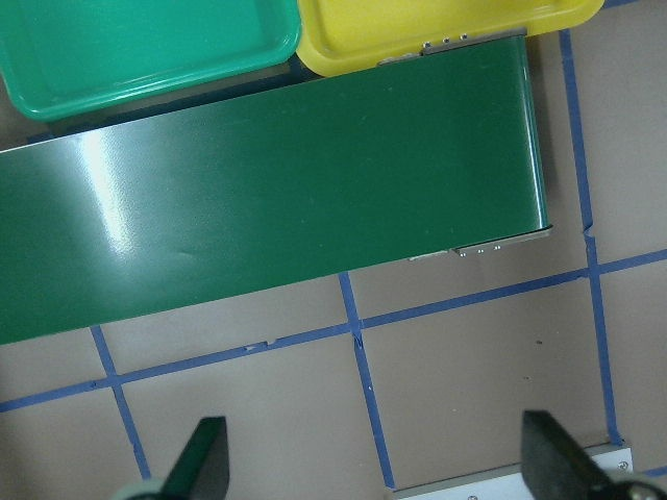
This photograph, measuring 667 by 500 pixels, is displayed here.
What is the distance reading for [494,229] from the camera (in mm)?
384

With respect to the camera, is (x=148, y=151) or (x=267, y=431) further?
(x=267, y=431)

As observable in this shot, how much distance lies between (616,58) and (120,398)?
0.568m

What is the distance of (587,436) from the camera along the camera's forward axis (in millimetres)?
507

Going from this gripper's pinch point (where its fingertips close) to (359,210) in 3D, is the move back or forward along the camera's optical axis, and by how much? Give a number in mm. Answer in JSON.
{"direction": "forward", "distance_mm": 220}

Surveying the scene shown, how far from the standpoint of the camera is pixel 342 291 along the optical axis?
1.538 ft

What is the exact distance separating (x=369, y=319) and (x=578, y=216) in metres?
0.221

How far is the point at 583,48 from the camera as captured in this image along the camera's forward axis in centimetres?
42.7

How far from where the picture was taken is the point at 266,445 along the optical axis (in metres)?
0.501

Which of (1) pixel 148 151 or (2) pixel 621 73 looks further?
(2) pixel 621 73

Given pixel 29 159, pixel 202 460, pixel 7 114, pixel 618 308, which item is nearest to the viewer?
pixel 202 460

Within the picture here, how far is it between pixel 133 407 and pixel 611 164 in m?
0.520

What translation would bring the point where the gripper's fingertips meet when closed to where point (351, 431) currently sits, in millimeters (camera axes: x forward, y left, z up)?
(339, -5, -130)

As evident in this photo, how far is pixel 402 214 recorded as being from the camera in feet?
1.250

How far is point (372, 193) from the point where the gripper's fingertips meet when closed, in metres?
0.241

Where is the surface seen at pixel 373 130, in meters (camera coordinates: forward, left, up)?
(0.370, -0.029, 0.091)

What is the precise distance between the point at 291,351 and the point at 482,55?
0.313m

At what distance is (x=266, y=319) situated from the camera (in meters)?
0.473

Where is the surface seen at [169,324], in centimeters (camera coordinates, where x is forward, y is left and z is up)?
(47.2, 16.2, -7.2)

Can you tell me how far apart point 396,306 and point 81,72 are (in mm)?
354

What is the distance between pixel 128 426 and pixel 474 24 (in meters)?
0.505

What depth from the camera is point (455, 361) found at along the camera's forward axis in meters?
0.486

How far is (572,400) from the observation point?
497 mm

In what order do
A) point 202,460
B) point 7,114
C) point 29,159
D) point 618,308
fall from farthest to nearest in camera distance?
1. point 618,308
2. point 7,114
3. point 29,159
4. point 202,460

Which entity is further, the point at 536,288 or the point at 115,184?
the point at 536,288

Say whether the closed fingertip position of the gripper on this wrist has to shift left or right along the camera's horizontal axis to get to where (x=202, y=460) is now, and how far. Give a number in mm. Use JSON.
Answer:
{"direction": "left", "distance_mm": 45}

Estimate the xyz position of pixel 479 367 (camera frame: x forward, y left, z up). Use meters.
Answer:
(0.488, -0.145, -0.118)
